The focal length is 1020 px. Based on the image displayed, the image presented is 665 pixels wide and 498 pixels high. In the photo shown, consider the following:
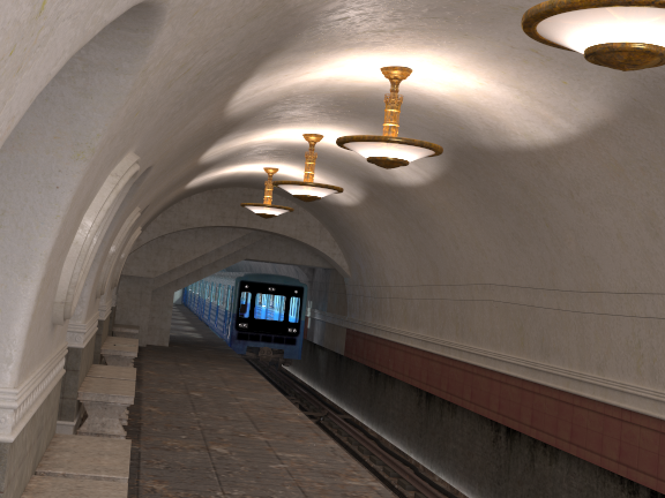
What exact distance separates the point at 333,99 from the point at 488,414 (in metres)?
5.61

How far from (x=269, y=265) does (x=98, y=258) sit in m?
28.1

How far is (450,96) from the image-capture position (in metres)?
10.4

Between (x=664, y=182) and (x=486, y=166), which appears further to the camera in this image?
(x=486, y=166)

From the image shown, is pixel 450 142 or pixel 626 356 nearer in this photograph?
pixel 626 356

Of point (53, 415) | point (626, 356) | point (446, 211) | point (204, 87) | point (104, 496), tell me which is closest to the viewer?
point (104, 496)

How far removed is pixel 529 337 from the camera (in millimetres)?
13454

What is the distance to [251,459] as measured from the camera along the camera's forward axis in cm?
1095

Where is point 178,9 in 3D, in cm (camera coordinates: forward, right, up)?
(401, -61, 96)

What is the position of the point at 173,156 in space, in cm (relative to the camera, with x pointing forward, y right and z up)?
(1080, -169, 99)

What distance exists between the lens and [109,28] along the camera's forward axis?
401 centimetres

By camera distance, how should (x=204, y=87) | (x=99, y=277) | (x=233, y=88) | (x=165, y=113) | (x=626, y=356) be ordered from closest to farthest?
(x=165, y=113), (x=204, y=87), (x=233, y=88), (x=626, y=356), (x=99, y=277)

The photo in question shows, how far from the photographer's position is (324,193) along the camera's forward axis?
1424 centimetres

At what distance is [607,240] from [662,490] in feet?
8.04

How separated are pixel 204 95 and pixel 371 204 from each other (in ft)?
35.8

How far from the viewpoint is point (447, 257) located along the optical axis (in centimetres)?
1623

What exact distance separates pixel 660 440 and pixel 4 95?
896cm

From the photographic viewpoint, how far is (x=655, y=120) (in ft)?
27.1

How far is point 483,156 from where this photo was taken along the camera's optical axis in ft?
39.1

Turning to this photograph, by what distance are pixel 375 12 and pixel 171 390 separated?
10.3 meters

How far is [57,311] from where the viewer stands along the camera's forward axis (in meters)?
6.33

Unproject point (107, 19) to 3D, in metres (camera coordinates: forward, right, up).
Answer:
(2.94, -0.66, 0.68)

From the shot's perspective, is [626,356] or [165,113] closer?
[165,113]
